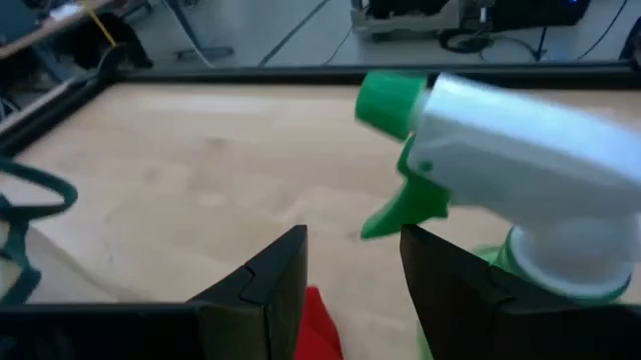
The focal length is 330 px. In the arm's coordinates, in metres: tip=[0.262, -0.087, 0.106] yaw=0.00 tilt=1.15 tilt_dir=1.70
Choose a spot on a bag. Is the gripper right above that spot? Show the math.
Bag: at (18, 264)
Going straight down, the gripper lands at: (396, 348)
Gap right in the picture ≈ -0.171 m
Gap up in the picture ≈ 0.021 m
Picture right, in the arm's axes = (cos(yaw), sin(yaw)) = (cos(0.00), sin(0.00)) = (1.000, 0.000)
Picture up, in the arm's axes = (-sin(yaw), cos(yaw)) = (0.000, 1.000)
Move = gap right × picture right + gap up × picture up = -0.171 × (1.000, 0.000) + 0.021 × (0.000, 1.000) = (-0.171, 0.021) m
New position = tip + move = (0.262, -0.087) + (-0.171, 0.021) = (0.091, -0.066) m
Length of the move = √((-0.171)² + 0.021²) = 0.172 m
Lined up (within 0.02 m)? 0.172 ≥ 0.02, so no
